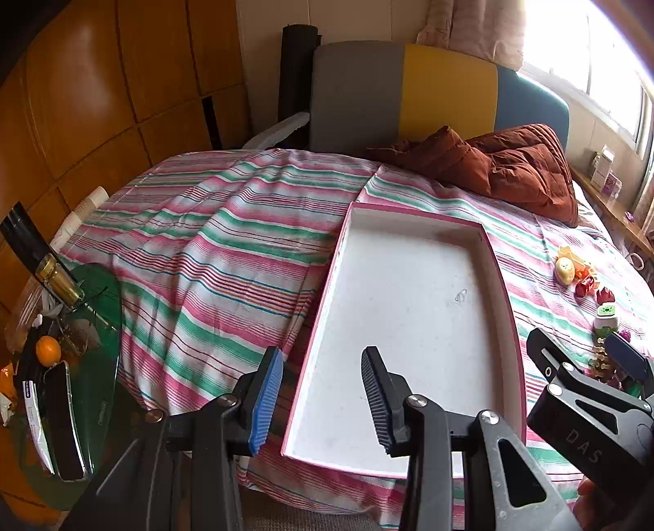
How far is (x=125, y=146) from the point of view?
0.585m

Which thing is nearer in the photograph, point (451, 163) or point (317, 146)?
point (451, 163)

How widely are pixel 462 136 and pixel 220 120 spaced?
1122mm

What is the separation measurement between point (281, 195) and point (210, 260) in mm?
170

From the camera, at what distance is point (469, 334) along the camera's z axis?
0.710ft

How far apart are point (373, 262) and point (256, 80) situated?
141.8 cm

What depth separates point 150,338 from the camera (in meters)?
0.228

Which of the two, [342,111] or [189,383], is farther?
[342,111]

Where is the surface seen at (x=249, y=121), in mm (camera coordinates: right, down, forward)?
(-423, -969, 1209)

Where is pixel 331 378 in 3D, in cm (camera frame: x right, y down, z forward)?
(0.9, 7.7, 20.2)

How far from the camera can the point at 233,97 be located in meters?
1.012

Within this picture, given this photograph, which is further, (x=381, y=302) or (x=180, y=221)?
(x=180, y=221)

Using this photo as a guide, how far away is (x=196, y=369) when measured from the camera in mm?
209

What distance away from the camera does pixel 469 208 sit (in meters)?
0.355

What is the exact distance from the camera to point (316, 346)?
8.25 inches

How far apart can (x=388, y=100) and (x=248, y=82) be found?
863 millimetres

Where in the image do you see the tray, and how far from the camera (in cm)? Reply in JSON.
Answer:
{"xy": [422, 313], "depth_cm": 23.7}

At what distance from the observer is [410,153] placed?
41.1 cm
